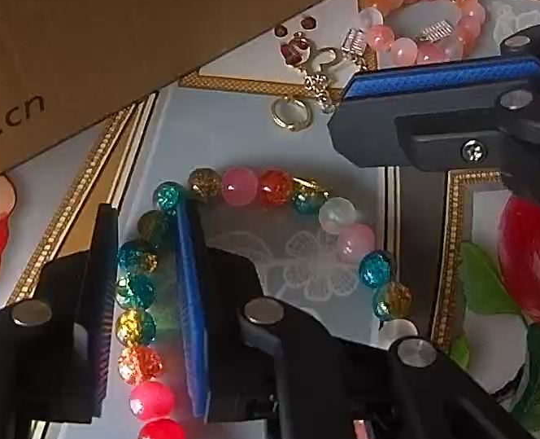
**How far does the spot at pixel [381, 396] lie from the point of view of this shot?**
Roughly 0.082 m

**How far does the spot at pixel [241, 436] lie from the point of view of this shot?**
Roughly 0.123 m

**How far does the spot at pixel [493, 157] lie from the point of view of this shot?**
Roughly 0.090 m

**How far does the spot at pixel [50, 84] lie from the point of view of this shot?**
Roughly 0.135 m

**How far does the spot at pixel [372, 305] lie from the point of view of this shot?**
Roughly 0.141 m

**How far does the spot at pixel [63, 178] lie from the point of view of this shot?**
Roughly 0.153 m

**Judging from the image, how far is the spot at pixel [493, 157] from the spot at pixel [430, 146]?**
Roughly 0.017 m

